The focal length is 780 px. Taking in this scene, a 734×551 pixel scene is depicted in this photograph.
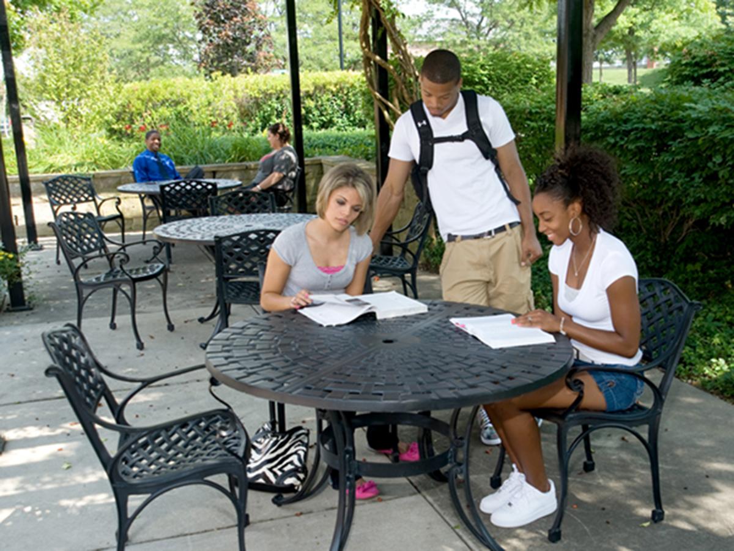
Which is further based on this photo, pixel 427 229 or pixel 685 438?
pixel 427 229

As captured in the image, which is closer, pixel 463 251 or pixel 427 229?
pixel 463 251

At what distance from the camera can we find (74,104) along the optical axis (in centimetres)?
1504

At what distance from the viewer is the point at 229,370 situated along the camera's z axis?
2.68 meters

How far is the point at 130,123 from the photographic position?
59.0ft

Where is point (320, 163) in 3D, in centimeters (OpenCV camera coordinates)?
(-71, -170, 1187)

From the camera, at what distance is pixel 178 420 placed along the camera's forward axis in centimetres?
284

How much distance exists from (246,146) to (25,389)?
828cm

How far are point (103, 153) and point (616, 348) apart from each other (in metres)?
11.3

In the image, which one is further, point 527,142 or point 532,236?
point 527,142

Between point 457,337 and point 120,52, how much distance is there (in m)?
55.2

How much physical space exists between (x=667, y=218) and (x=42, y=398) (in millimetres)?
4954

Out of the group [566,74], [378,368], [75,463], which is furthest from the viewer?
[566,74]

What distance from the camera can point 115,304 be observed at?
586 centimetres

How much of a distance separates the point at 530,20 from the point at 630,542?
45.3m

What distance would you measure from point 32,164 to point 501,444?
1117 cm

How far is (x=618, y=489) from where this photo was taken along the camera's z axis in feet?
11.0

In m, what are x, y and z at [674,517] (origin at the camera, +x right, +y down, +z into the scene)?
(1.22, 0.96, 3.11)

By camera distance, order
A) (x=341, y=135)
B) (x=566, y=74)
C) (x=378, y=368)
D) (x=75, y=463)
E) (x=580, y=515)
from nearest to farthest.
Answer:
(x=378, y=368)
(x=580, y=515)
(x=75, y=463)
(x=566, y=74)
(x=341, y=135)

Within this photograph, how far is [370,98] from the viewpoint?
36.0ft

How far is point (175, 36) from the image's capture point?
173ft

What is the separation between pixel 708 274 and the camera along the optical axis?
638 cm

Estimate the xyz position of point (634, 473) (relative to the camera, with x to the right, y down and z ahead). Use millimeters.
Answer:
(1192, 881, 3488)
